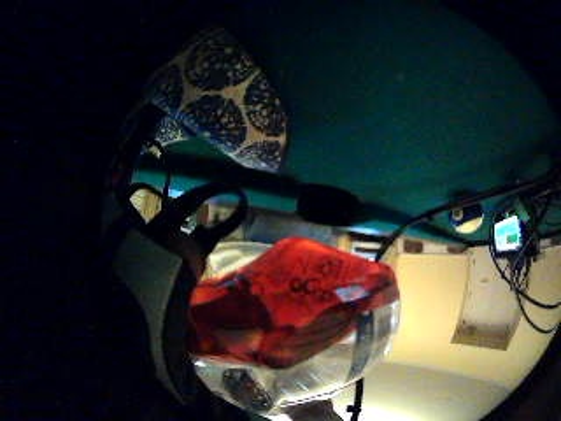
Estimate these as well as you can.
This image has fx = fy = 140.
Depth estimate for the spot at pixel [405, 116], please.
About 70 millimetres from the camera.

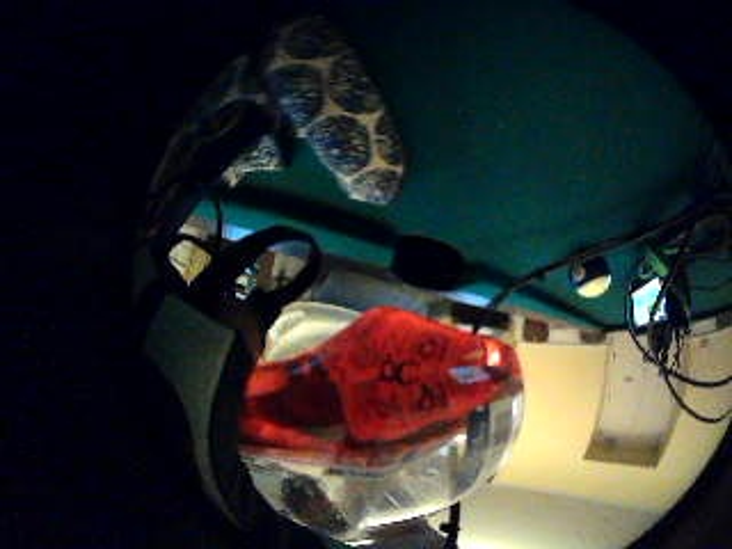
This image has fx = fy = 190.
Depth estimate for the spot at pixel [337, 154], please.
About 81 millimetres from the camera.

